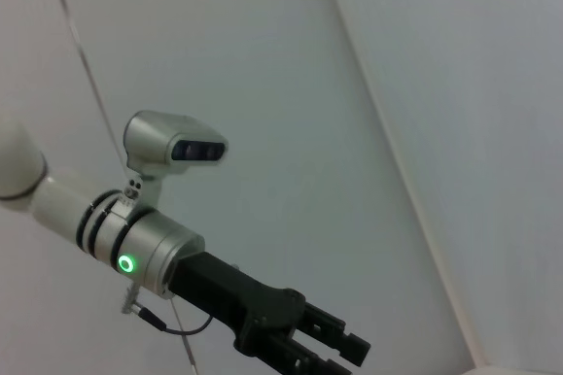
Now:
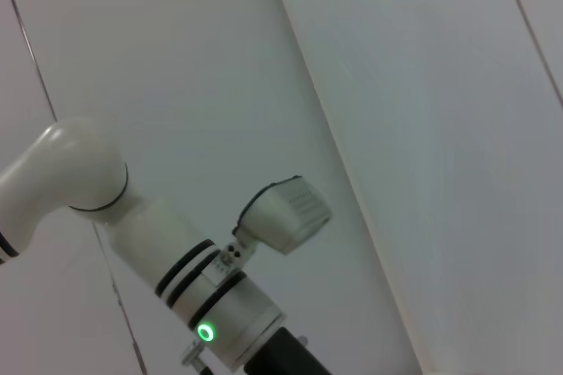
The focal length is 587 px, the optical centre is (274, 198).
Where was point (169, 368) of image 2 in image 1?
[218, 357]
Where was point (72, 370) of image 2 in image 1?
[124, 358]
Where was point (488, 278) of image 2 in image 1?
[548, 271]
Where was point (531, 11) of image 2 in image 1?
out of view
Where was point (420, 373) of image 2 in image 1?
[472, 367]
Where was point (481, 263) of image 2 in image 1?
[541, 255]
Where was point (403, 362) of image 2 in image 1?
[455, 354]
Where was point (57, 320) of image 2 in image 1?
[109, 308]
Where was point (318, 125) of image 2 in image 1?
[367, 110]
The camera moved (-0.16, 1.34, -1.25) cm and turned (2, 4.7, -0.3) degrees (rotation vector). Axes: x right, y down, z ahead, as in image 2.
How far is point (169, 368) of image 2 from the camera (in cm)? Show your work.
In image 1: (218, 357)
Lens distortion: small
With the camera's turn undone = (218, 357) rotated by (-2, -4.7, 0.3) degrees = (167, 381)
Shift in y = 381 - 368 = 13 px
Pixels from centre = 381 - 198 = 183 px
Depth = (focal length * move down - pixels from centre * move ahead) / shift = (587 * 1.34 - 183 * (-1.25)) / 13 = (786.58 - (-228.75)) / 13 = 1015.33 / 13 = 78.1 cm
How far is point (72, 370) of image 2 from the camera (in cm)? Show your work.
In image 1: (124, 358)
Lens distortion: small
With the camera's turn undone = (124, 358) rotated by (-2, -4.7, 0.3) degrees = (69, 384)
Shift in y = 384 - 370 = 14 px
Pixels from centre = 384 - 198 = 186 px
Depth = (focal length * move down - pixels from centre * move ahead) / shift = (587 * 1.34 - 186 * (-1.25)) / 14 = (786.58 - (-232.5)) / 14 = 1019.08 / 14 = 72.8 cm
